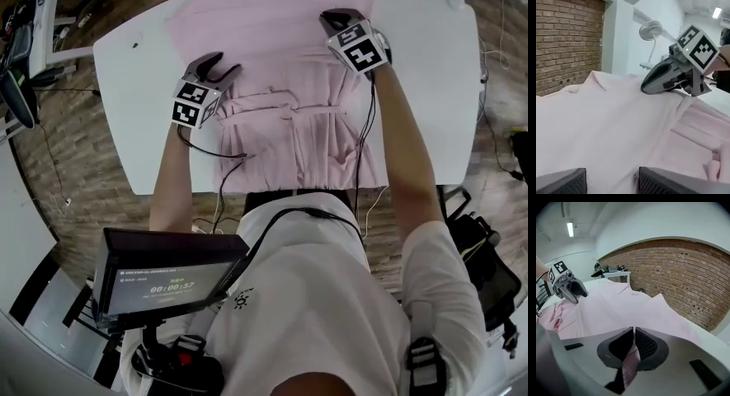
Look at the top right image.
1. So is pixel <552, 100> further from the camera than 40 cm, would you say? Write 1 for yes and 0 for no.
0
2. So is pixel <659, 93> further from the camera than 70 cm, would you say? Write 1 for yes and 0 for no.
0
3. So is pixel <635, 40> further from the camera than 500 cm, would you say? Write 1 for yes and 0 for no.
0
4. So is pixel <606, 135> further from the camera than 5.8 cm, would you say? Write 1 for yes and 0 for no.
1
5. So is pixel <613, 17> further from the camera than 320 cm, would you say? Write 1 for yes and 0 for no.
0
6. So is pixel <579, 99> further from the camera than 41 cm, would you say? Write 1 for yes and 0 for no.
0
